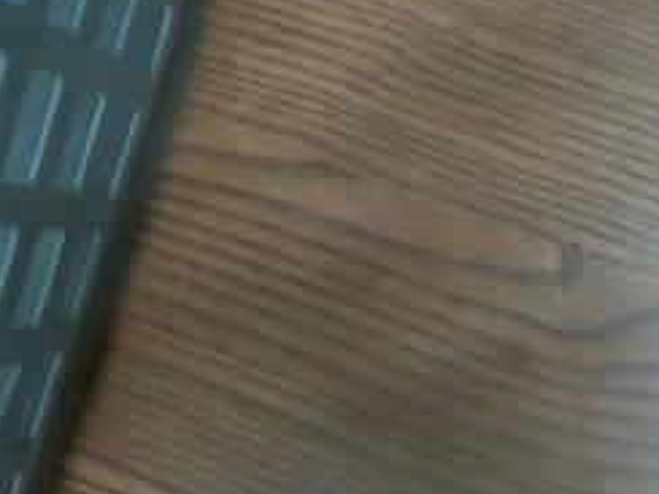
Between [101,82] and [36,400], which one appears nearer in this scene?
[101,82]

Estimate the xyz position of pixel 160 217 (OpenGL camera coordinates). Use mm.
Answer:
(-55, 10, -310)

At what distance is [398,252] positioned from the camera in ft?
0.938

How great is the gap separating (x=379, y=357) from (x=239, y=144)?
85mm

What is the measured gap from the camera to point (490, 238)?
27.8 centimetres

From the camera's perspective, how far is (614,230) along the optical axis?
0.267m

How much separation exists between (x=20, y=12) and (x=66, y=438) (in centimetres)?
16.6

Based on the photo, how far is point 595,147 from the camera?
0.270 metres

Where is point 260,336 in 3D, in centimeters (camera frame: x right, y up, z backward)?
(-2.2, -3.0, -29.7)

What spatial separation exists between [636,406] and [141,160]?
0.587ft

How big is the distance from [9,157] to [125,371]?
121mm

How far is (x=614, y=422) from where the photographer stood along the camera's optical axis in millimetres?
263

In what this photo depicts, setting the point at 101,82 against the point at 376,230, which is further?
the point at 376,230

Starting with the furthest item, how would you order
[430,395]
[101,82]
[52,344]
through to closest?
[430,395] → [52,344] → [101,82]

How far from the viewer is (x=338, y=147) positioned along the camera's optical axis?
0.963 feet

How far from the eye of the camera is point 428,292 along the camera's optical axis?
0.282 meters

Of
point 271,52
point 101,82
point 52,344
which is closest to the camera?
point 101,82

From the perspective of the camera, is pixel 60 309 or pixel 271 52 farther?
pixel 271 52

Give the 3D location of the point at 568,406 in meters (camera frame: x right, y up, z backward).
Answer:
(0.075, -0.050, -0.267)

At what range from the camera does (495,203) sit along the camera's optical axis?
27.8cm

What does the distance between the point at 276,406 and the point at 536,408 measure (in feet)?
0.280

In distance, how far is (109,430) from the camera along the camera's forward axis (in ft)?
1.020

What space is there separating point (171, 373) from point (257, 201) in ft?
0.213
